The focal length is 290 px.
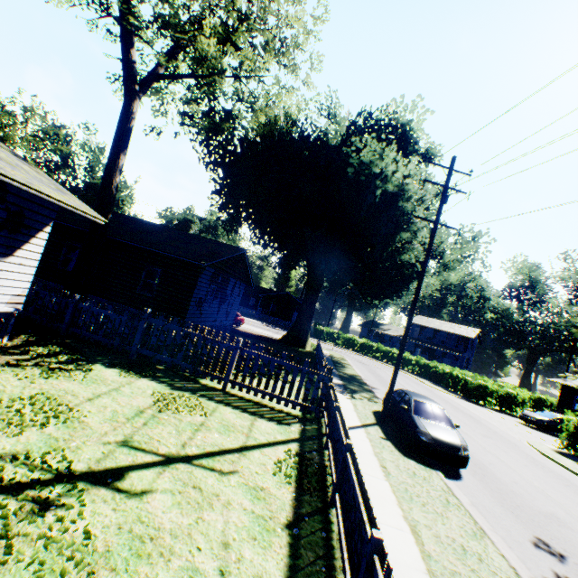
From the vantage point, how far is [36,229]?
28.8 feet

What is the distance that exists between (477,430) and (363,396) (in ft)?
22.8

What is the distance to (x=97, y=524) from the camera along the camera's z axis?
388cm

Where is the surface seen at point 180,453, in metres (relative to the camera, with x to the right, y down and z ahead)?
(-2.25, 3.41, 5.97)

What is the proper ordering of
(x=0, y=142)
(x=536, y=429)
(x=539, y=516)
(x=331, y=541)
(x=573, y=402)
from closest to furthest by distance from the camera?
(x=331, y=541) < (x=539, y=516) < (x=0, y=142) < (x=536, y=429) < (x=573, y=402)

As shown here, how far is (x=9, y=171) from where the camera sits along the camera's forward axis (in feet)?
22.9

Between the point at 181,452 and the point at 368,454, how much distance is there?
17.7 ft

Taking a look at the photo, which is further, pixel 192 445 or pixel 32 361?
pixel 32 361

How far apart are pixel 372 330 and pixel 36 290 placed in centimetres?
5838

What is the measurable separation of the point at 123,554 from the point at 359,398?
13096 mm

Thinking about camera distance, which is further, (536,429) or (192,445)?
(536,429)

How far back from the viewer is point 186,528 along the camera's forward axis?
423cm

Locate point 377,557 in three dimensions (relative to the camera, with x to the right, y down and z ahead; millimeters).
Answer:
(999, 3047, 3277)

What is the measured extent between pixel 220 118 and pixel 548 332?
290ft

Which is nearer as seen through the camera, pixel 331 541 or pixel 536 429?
pixel 331 541

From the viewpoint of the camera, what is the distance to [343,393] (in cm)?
1524

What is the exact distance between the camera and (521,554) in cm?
607

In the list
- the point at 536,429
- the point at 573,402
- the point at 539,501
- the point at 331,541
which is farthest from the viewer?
the point at 573,402

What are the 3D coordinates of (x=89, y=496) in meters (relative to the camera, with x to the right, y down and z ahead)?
(-2.96, 3.08, 4.29)

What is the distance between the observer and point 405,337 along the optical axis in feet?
39.9

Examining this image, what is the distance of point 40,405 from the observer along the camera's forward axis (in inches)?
243

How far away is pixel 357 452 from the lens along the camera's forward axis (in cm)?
838

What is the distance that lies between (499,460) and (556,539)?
5.64 meters
